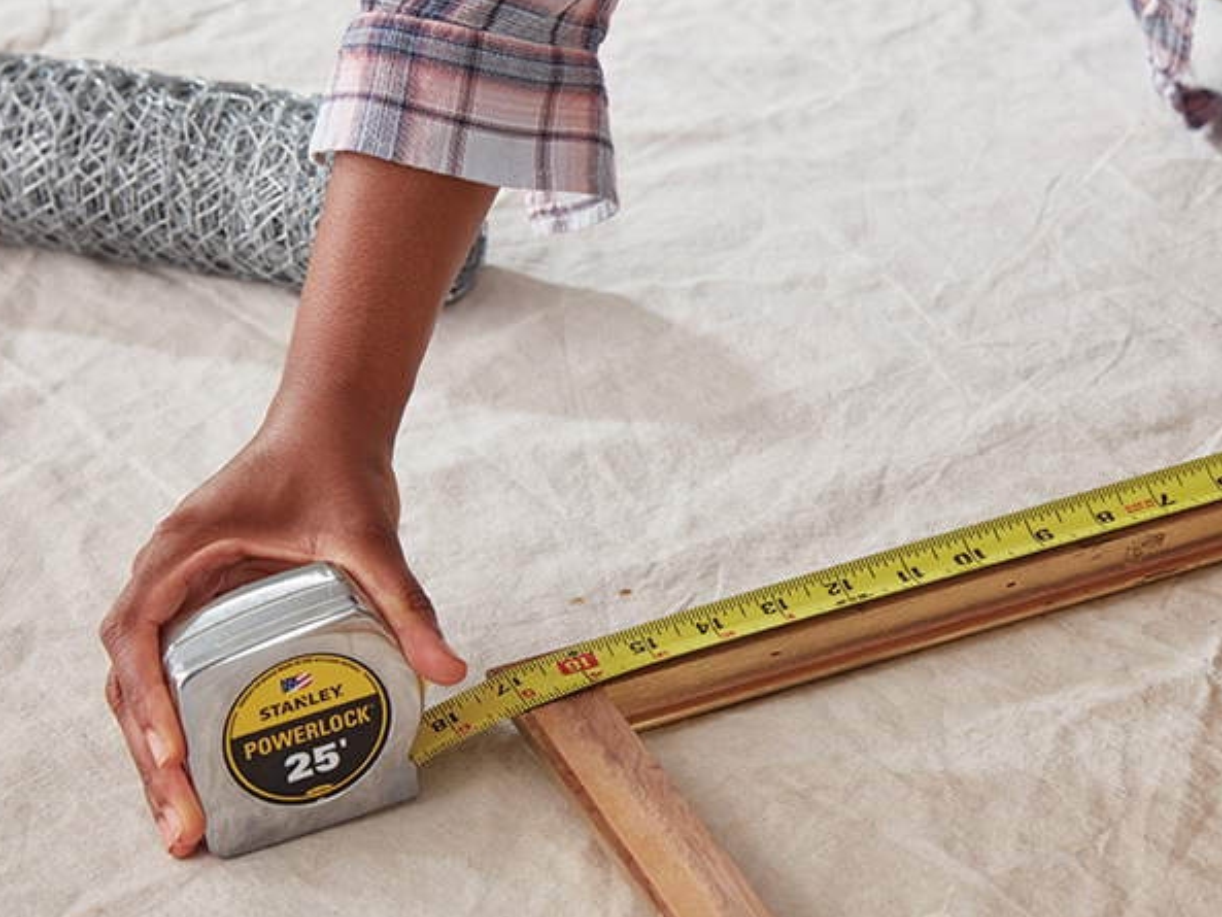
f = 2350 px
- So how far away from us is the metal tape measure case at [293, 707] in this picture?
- 74.4 centimetres
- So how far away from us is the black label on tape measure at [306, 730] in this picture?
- 74.9 centimetres
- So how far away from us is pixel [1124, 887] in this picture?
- 75.9 centimetres
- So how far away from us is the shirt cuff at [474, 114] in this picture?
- 83.3 centimetres
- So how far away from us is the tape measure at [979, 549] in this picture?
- 86.7 centimetres
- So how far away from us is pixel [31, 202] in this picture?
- 102.4 centimetres
